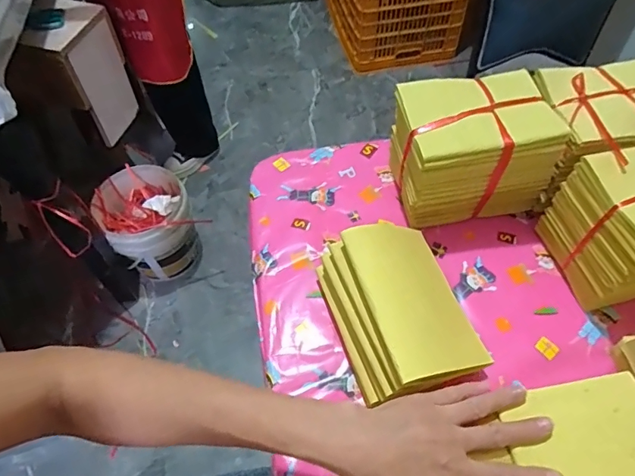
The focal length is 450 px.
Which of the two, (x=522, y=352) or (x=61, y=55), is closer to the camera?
(x=522, y=352)

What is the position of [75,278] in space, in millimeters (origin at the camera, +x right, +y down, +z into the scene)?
(-689, 115, 1283)

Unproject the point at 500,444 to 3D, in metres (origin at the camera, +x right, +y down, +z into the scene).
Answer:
(0.146, 0.165, 0.360)

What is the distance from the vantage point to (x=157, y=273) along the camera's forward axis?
1348 millimetres

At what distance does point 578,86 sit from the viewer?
0.52 metres

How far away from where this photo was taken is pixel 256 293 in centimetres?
53.4

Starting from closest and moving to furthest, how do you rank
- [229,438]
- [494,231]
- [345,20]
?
[229,438], [494,231], [345,20]

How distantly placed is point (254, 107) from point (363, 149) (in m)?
1.20

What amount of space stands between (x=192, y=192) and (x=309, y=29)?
96.3cm

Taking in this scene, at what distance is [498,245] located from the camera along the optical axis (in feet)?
1.82

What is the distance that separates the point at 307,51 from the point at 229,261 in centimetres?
108.2

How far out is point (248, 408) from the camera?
0.33 m

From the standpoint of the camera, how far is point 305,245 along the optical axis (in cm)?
56.2

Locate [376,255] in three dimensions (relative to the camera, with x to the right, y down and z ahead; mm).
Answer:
(60, 18, 462)

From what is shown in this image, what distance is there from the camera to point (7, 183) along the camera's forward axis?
1085mm

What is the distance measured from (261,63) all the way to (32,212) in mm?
1164

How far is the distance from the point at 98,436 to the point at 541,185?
0.51m

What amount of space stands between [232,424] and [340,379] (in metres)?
0.17

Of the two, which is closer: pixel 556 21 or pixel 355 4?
pixel 556 21

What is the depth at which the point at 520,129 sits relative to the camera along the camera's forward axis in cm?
47.6

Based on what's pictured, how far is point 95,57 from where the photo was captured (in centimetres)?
111.3

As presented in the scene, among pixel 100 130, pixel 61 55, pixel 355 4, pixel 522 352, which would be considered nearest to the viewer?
pixel 522 352

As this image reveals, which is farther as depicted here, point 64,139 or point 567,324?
point 64,139
